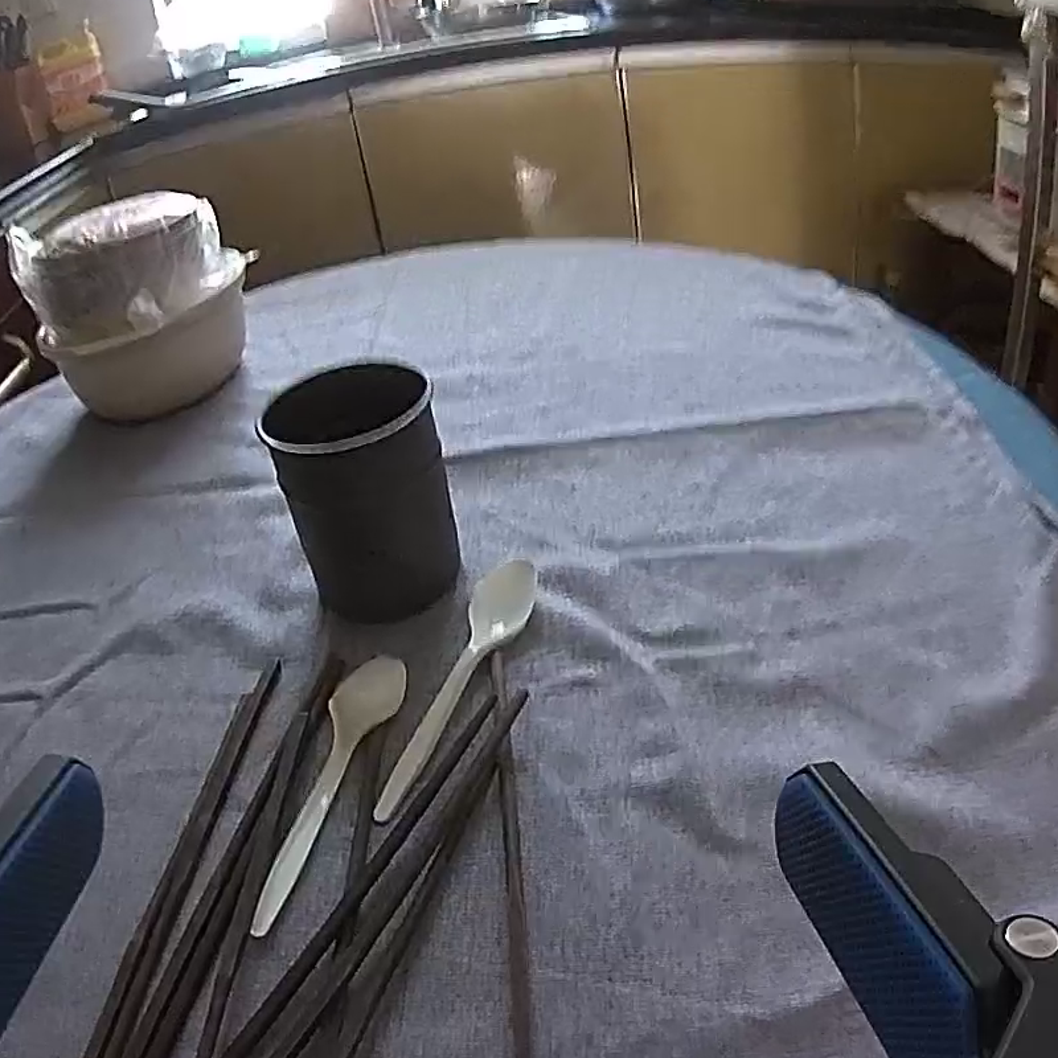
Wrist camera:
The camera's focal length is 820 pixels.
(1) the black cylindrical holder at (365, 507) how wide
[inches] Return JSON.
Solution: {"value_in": 2.9}
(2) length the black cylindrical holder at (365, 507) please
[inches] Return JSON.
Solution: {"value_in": 5.0}
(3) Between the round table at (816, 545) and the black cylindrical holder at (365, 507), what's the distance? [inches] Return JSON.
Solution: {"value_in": 8.7}
